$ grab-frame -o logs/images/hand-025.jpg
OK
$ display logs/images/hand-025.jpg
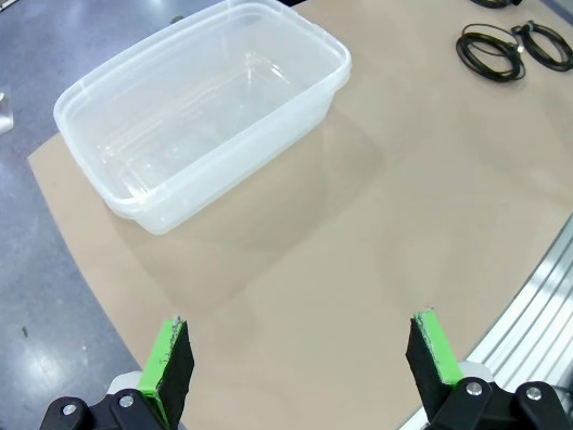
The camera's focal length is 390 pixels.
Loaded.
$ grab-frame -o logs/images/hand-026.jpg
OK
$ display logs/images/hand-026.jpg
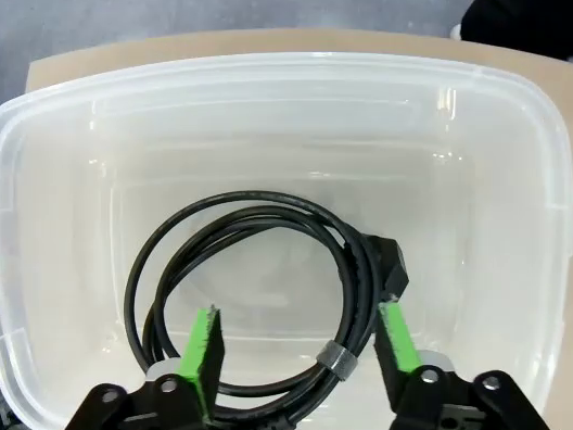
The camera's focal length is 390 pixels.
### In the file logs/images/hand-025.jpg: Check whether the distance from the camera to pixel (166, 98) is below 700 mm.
Yes.

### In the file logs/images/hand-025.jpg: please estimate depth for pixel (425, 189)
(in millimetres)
Roughly 506 mm.

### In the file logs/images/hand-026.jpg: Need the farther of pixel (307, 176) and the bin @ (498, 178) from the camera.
Pixel (307, 176).

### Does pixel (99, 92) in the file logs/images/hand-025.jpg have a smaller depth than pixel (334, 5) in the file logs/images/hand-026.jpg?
Yes.

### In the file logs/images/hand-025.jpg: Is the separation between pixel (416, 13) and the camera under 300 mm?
No.

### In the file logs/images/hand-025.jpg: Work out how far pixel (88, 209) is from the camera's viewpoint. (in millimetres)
Roughly 471 mm.

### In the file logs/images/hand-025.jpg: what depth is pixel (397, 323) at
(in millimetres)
Roughly 427 mm.

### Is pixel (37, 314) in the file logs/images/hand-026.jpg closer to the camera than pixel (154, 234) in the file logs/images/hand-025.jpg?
Yes.

